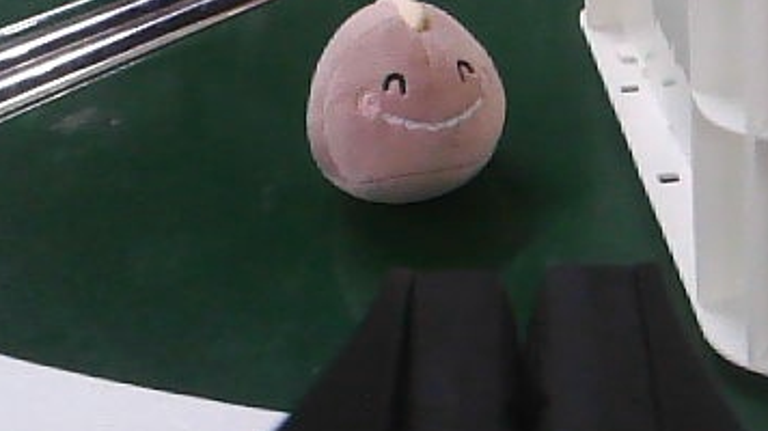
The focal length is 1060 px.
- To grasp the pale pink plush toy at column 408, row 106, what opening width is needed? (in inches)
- 3 inches
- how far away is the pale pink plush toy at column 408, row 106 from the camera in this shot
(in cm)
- 39 centimeters
